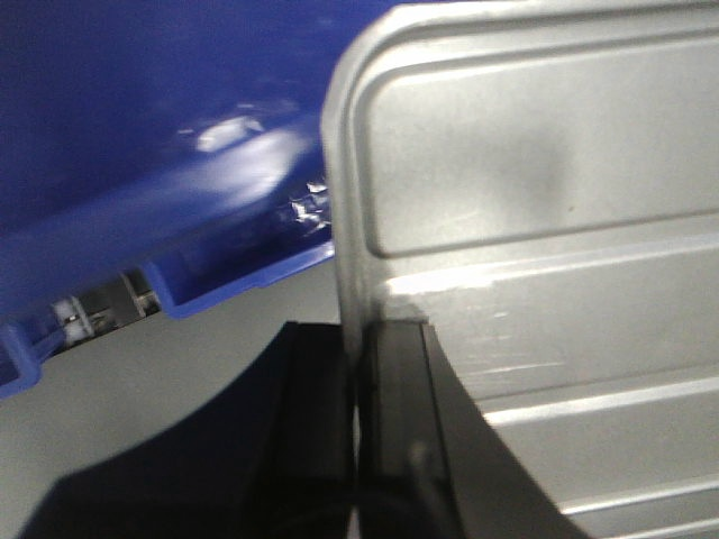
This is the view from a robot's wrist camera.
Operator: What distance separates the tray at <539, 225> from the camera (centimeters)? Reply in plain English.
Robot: The image puts the tray at <539, 225> at a depth of 12.9 centimetres.
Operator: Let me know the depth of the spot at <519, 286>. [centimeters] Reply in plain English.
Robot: The distance between the camera and the spot at <519, 286> comes out to 13.3 centimetres.
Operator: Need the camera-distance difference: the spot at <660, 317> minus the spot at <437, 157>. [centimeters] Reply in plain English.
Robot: The depth gap between the spot at <437, 157> and the farther spot at <660, 317> is 2.6 centimetres.
